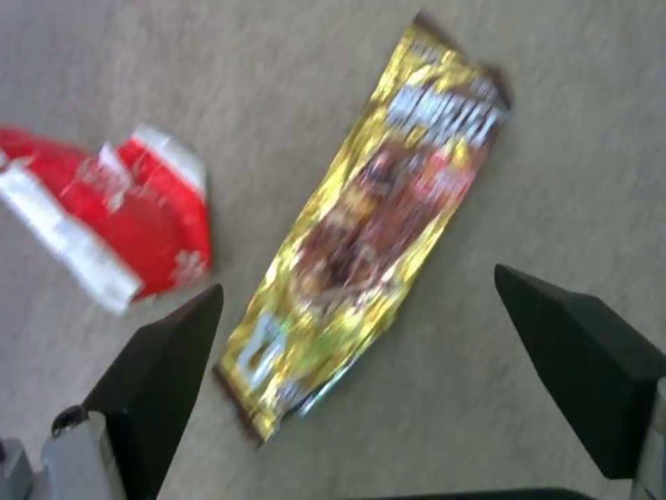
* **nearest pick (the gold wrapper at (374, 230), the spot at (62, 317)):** gold wrapper at (374, 230)
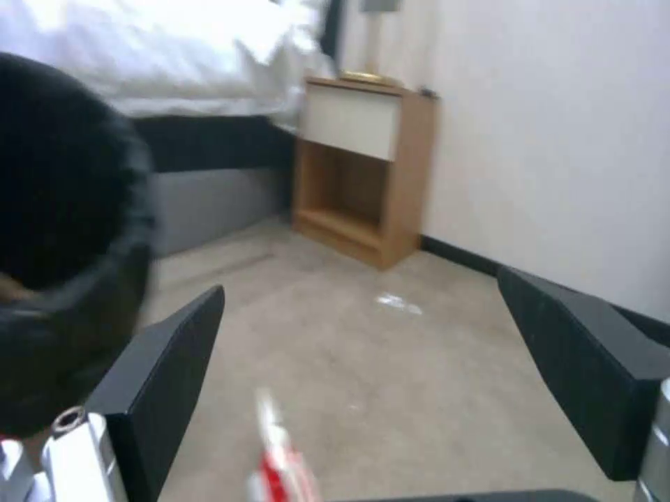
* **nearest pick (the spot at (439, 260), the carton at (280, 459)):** carton at (280, 459)
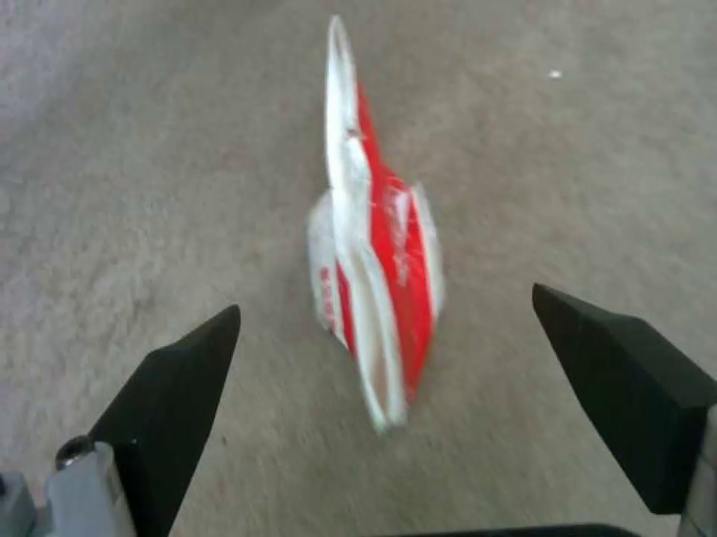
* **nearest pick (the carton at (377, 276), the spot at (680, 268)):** carton at (377, 276)
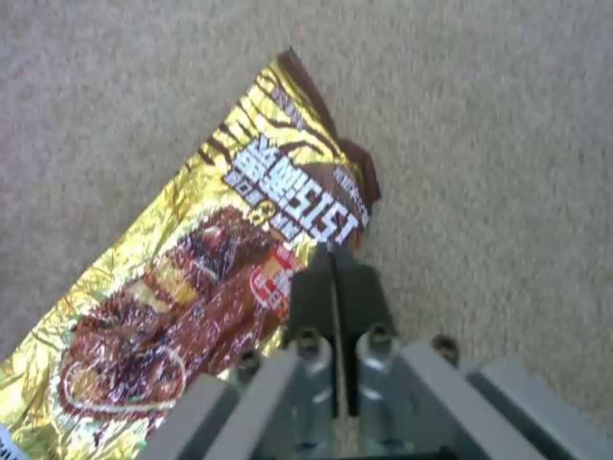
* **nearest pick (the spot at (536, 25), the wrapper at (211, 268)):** wrapper at (211, 268)
